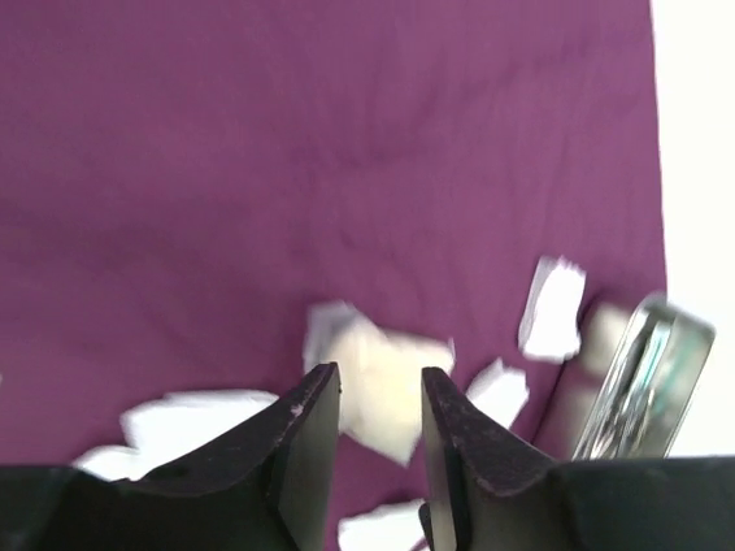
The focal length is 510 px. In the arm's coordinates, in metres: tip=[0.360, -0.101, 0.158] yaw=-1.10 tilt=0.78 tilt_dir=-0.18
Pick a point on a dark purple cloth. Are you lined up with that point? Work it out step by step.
Dark purple cloth: at (203, 169)
Where the gripper would land if lowered vertically: (243, 280)
Gap right in the picture ≈ -0.014 m
Gap up in the picture ≈ 0.058 m
Picture right, in the arm's axes = (cos(yaw), sin(yaw)) = (cos(-1.10), sin(-1.10)) = (0.454, -0.891)
Picture up, in the arm's axes = (-sin(yaw), cos(yaw)) = (0.891, 0.454)
Move = gap right · picture right + gap up · picture up = -0.014 · (0.454, -0.891) + 0.058 · (0.891, 0.454) = (0.045, 0.039) m
New position = tip + move = (0.360, -0.101) + (0.045, 0.039) = (0.405, -0.062) m
Distance to move = √(0.045² + 0.039²) = 0.060 m
Lined up (within 0.02 m)? 0.060 ≥ 0.02, so no
